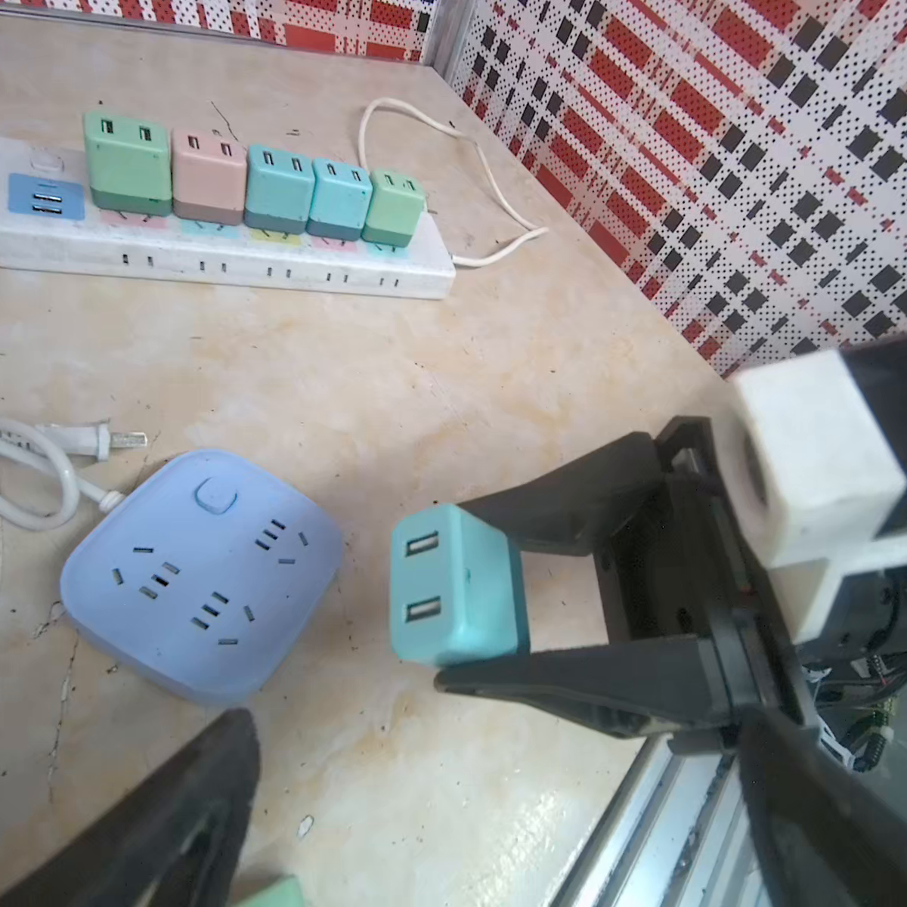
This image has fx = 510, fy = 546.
width of the pale blue rounded socket block @ (459, 602) - 4.1 cm
the pale blue rounded socket block @ (459, 602)-the teal plug @ (278, 177) closer to camera - The pale blue rounded socket block
